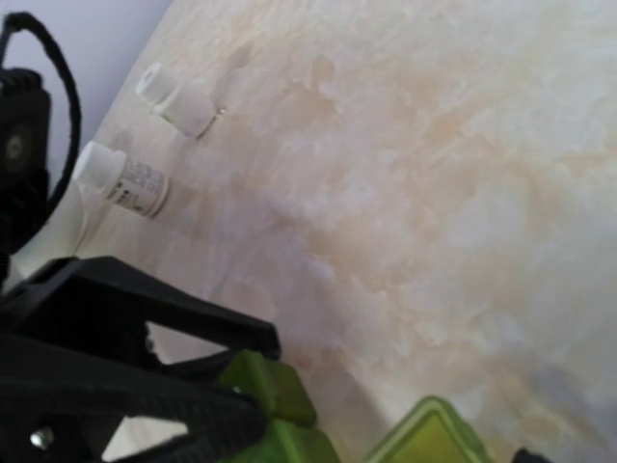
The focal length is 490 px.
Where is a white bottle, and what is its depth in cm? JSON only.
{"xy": [125, 180], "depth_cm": 30.6}
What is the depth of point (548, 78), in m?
0.142
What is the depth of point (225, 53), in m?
0.359
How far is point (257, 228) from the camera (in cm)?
22.8
